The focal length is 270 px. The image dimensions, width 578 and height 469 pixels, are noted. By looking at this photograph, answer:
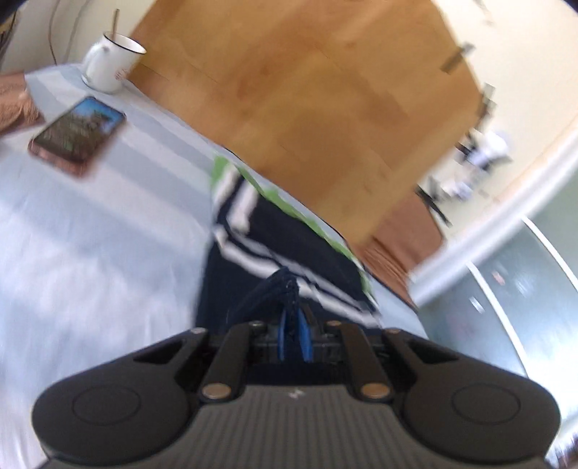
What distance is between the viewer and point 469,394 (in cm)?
5.0

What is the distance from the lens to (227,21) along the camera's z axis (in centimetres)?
34.7

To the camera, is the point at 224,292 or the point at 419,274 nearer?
the point at 224,292

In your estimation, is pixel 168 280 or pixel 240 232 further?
pixel 240 232

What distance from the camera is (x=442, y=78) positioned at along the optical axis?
48.0 centimetres

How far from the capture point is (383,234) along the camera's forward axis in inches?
29.85

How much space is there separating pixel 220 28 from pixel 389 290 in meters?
0.744

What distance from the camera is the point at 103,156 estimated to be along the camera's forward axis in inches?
9.13

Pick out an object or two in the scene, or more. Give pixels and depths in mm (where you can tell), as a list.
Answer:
- brown packet (16,101)
- white mug (112,65): 260 mm
- phone (78,137): 201 mm
- blue-and-white striped sheet (90,235): 174 mm
- dark navy garment (289,238): 402 mm
- wooden headboard (307,94): 482 mm

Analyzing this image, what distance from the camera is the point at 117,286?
0.561 feet

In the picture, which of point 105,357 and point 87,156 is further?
point 87,156

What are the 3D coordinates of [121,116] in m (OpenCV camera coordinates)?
(-0.244, -0.182, 0.283)

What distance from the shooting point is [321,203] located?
66.4 cm

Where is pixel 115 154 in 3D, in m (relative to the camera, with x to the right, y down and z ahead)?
(-0.212, -0.109, 0.249)

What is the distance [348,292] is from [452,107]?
54.0 cm

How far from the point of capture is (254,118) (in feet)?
1.629

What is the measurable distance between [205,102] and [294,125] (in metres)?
0.192

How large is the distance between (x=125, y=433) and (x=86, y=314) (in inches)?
5.78
